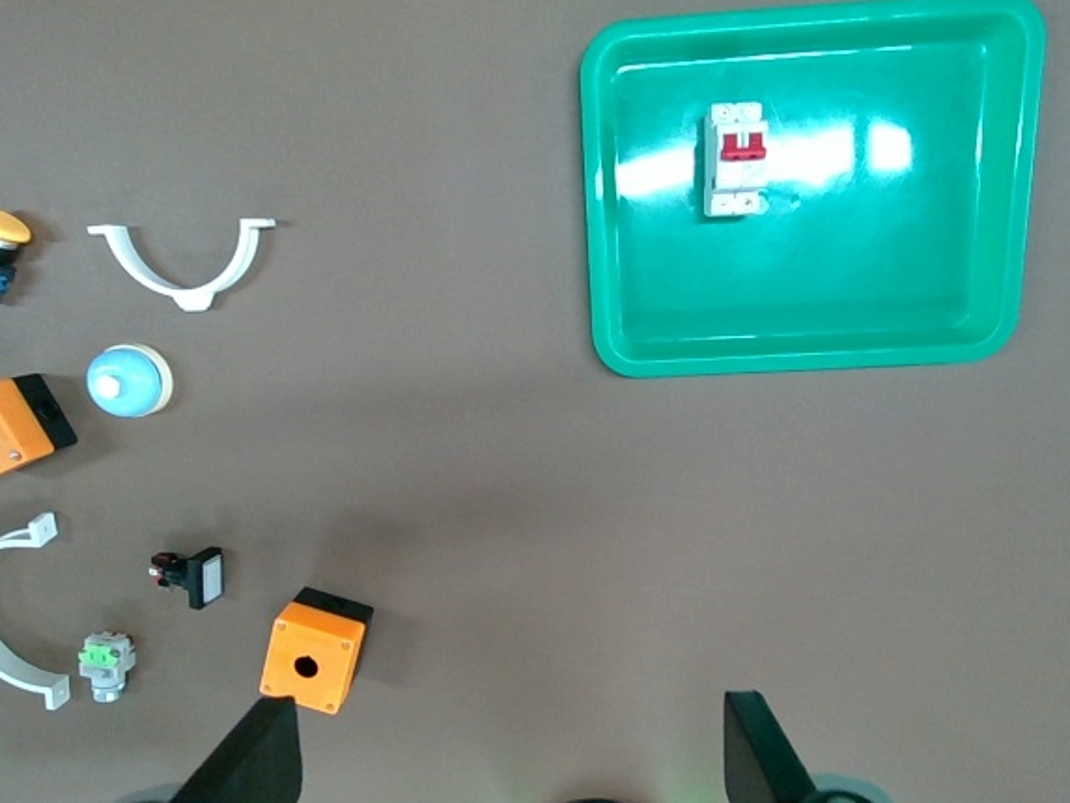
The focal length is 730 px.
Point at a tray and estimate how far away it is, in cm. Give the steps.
Pixel: (630, 217)
Opposite edges: (586, 196), (1032, 174)
Size in the image = √((1032 - 586)² + (196 - 174)²) = 447 px
Real size ≈ 33.6 cm
Distance from the camera = focal length × real size / size in the image = 730 × 33.6 / 447 = 54.9 cm
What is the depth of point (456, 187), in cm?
58.7
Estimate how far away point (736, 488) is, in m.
0.63
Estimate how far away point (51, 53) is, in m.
0.58
